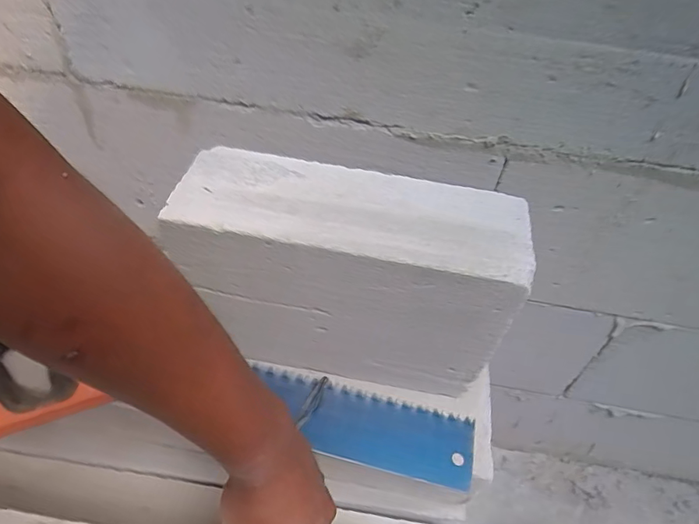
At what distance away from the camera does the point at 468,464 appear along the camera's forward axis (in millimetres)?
432

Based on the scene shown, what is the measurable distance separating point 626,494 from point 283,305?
28.47 inches

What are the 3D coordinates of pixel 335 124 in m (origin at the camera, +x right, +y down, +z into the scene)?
(-0.013, -0.124, 0.418)

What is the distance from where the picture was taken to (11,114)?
20.5 cm

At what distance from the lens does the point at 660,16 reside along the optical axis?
0.297m

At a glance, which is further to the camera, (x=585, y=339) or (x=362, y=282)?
(x=585, y=339)

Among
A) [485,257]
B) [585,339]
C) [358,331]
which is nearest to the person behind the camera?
[485,257]

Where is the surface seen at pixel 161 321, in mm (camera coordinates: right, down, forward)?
(-101, 32, 249)

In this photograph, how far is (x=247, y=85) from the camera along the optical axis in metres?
0.406

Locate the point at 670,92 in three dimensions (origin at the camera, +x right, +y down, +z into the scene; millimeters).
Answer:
(230, -121, 332)

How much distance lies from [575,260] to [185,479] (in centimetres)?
47.4

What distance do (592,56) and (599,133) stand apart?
0.064 meters

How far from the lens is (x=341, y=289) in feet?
1.228

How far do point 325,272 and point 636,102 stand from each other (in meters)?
0.263

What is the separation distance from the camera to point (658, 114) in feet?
1.133

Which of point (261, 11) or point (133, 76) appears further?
point (133, 76)

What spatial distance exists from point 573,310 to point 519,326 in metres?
0.067

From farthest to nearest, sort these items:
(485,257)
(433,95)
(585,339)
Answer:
1. (585,339)
2. (433,95)
3. (485,257)

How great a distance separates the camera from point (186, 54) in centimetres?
39.3

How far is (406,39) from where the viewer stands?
0.349m

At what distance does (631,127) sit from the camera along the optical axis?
1.168 ft

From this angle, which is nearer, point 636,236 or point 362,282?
point 362,282

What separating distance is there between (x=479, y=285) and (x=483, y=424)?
0.625 ft
